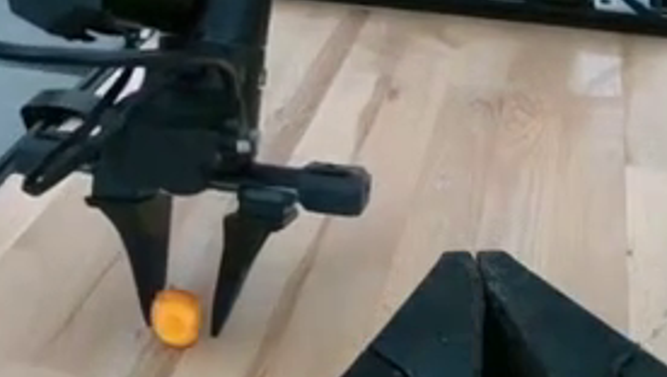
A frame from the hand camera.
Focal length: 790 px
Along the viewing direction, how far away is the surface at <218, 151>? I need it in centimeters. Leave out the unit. 36.9
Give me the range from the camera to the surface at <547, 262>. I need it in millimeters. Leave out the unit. 470
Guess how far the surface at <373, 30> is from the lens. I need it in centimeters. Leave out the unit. 72.1
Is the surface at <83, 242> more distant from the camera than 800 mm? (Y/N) N
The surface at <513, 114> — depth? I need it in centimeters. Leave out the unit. 60.2
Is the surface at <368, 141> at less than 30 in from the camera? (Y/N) Y
